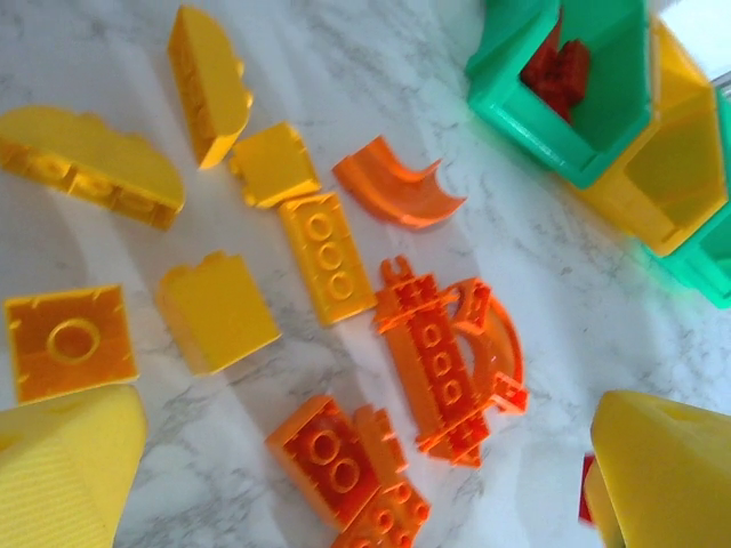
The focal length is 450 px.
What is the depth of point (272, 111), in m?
0.243
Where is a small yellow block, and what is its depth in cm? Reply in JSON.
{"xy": [211, 305], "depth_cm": 17.1}
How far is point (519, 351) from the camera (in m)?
0.288
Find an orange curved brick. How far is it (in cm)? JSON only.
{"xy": [396, 194], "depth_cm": 26.0}
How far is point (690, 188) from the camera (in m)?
0.400
